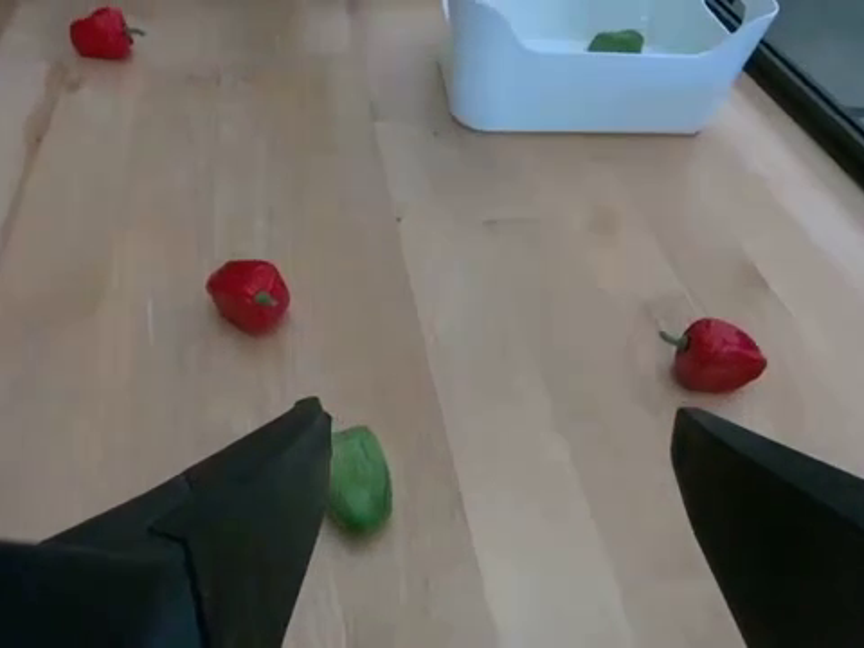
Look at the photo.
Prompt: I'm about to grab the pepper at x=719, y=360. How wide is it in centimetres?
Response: 3.4

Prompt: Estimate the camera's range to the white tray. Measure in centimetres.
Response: 34.1

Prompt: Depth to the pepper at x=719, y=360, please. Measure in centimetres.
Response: 24.6

